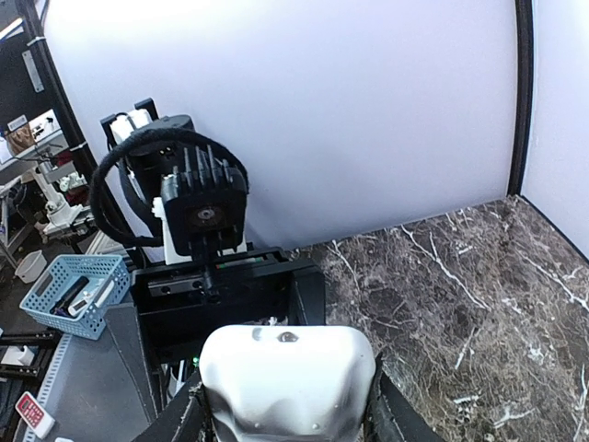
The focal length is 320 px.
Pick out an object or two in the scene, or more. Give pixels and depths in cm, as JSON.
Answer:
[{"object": "blue basket", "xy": [72, 295], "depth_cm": 70.0}]

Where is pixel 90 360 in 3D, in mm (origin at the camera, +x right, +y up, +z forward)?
(-416, -295, 539)

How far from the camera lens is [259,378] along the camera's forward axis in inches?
2.85

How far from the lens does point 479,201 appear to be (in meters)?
0.74

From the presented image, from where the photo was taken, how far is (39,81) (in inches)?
21.12

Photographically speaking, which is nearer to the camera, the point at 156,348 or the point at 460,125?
the point at 156,348

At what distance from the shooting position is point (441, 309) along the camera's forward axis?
1.590 ft

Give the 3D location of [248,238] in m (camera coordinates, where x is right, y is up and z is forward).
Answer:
(-0.088, -0.041, 0.745)

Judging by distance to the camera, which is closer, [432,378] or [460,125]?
[432,378]

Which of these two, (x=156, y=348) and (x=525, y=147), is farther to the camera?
(x=525, y=147)

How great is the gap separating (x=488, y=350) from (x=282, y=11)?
668 millimetres

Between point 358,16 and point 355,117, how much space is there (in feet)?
0.68

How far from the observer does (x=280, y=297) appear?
196 mm

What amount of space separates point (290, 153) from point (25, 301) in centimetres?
78.4

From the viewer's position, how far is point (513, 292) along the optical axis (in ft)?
1.51

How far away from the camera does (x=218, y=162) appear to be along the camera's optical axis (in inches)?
5.02

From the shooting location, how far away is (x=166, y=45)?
0.50m

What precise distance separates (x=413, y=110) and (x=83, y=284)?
0.93 meters
